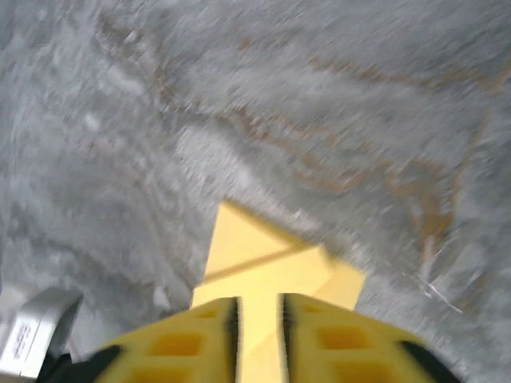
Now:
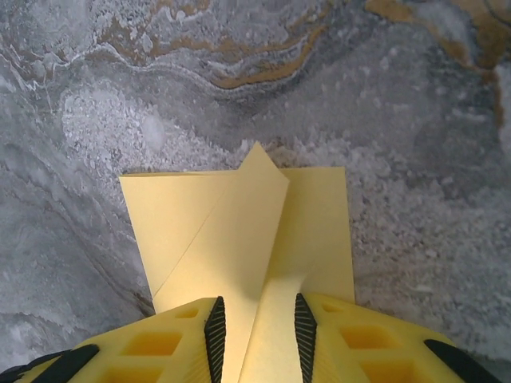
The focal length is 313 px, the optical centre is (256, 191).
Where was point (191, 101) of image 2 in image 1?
[275, 175]
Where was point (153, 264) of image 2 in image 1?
[208, 254]
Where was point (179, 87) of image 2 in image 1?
[270, 164]
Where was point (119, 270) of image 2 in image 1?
[178, 248]
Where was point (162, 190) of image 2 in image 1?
[235, 214]
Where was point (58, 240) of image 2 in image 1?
[135, 210]
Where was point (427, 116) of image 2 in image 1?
[394, 242]
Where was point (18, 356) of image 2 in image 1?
[49, 277]
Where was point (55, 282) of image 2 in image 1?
[116, 236]
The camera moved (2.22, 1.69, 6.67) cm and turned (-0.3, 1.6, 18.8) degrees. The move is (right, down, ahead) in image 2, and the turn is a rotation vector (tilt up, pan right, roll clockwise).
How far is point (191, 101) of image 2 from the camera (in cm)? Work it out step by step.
Same point in image 1: (275, 175)
Lens distortion: small
With the camera's turn undone = (275, 175) rotated by (0.3, -1.6, -18.8) degrees = (260, 170)
Shift in x = 260 - 191 = 69 px
Pixels from centre = 260 - 256 = 4 px
Depth = (focal length · move right - pixels from centre · move ahead) / shift = (313 · 2.22 - 4 · 6.67) / 69 = (694.86 - 26.68) / 69 = 668.18 / 69 = 9.7 cm
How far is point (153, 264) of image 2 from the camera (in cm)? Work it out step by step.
Same point in image 1: (208, 254)
Lens distortion: small
With the camera's turn undone = (208, 254) rotated by (0.3, -1.6, -18.8) degrees = (222, 266)
Shift in x = 222 - 153 = 69 px
Pixels from centre = 222 - 256 = -34 px
Depth = (focal length · move right - pixels from centre · move ahead) / shift = (313 · 2.22 - (-34) · 6.67) / 69 = (694.86 - (-226.78)) / 69 = 921.64 / 69 = 13.4 cm
